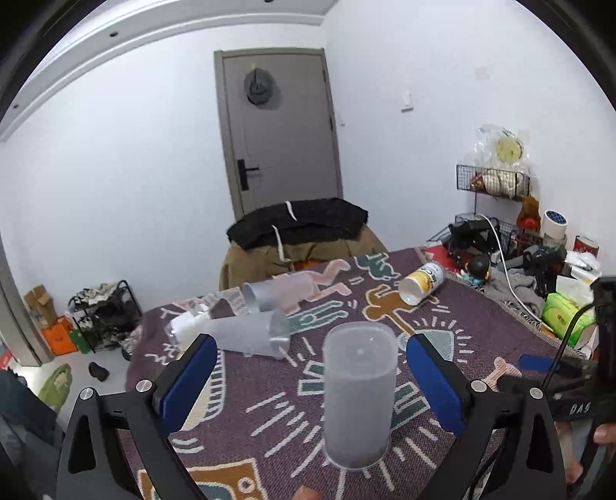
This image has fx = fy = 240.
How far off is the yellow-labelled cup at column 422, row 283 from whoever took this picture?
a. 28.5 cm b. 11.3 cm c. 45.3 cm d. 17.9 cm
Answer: c. 45.3 cm
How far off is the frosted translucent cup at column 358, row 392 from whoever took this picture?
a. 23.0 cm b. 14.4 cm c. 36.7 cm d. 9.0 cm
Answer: b. 14.4 cm
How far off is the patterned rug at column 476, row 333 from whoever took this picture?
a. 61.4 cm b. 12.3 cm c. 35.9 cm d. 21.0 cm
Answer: c. 35.9 cm
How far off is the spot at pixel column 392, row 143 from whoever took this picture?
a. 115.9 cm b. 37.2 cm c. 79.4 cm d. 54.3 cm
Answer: a. 115.9 cm
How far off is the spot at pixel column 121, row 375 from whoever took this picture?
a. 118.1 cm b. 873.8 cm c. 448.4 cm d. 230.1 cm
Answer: a. 118.1 cm
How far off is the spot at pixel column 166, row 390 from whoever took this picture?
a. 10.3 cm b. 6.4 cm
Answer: b. 6.4 cm
